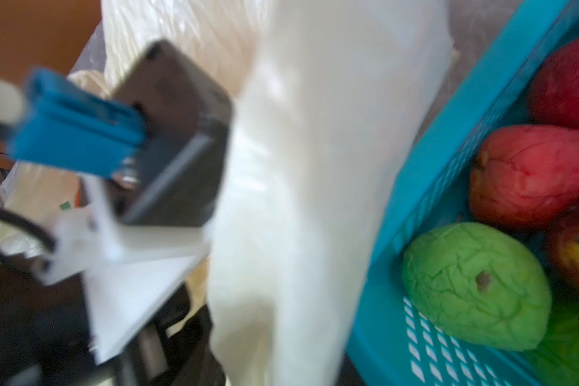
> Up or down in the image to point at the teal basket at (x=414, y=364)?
Down.
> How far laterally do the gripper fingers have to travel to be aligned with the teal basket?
6.2 cm to the right.
